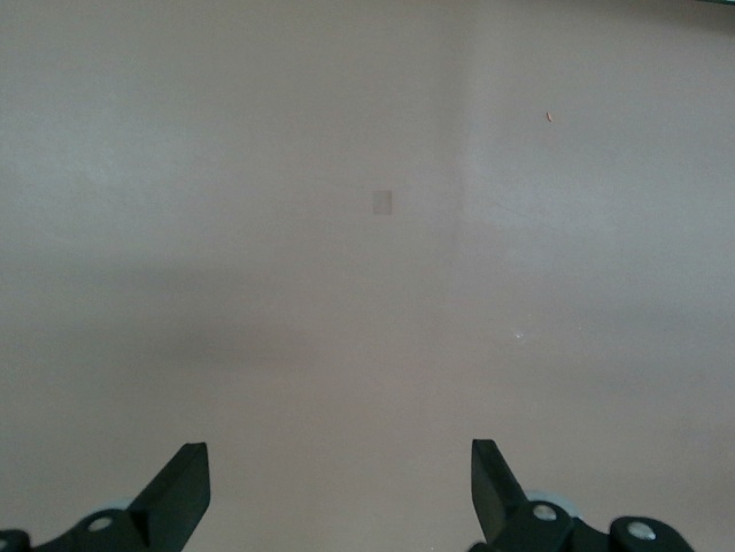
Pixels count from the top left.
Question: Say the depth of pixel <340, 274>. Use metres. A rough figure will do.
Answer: ~0.56 metres

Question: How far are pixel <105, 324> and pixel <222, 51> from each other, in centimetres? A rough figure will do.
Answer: ~37 centimetres

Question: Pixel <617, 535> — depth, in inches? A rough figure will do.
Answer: ~4 inches

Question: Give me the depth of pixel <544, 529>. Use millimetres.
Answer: ~98 millimetres

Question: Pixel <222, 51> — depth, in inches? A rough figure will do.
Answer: ~21 inches

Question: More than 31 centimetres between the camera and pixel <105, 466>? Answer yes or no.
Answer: Yes

